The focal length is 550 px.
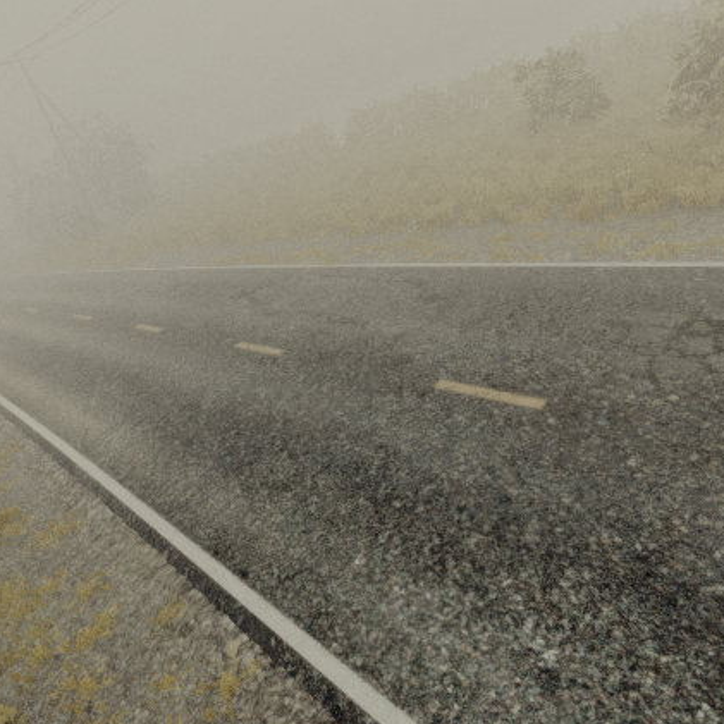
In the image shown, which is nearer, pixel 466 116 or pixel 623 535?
pixel 623 535

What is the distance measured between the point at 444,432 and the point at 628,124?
11664 millimetres

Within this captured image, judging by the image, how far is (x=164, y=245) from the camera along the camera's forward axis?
23.9m

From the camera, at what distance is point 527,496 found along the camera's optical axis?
5.77 metres

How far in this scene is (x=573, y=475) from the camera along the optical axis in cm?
580

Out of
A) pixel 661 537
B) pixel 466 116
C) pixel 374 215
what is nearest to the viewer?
pixel 661 537

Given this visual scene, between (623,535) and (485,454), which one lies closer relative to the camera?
(623,535)

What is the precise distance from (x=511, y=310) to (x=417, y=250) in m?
4.65

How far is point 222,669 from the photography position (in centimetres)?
550

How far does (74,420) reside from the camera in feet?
36.0

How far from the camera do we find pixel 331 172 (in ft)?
77.1

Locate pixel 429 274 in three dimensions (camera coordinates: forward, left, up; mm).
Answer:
(11153, -1290, 1803)

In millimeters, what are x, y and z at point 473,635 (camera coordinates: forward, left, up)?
(4853, -872, -2200)

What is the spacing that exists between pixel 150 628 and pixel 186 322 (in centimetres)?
850

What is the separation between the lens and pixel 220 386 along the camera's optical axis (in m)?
9.88

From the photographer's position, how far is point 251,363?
402 inches

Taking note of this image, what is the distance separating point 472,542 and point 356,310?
19.4 ft

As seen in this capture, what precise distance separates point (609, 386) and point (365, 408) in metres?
3.01

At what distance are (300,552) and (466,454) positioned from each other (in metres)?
2.14

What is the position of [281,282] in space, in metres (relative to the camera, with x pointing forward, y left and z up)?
(13.65, 2.09, 2.04)

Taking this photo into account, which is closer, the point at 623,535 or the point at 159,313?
the point at 623,535

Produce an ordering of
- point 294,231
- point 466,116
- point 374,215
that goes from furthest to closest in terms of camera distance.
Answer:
1. point 466,116
2. point 294,231
3. point 374,215
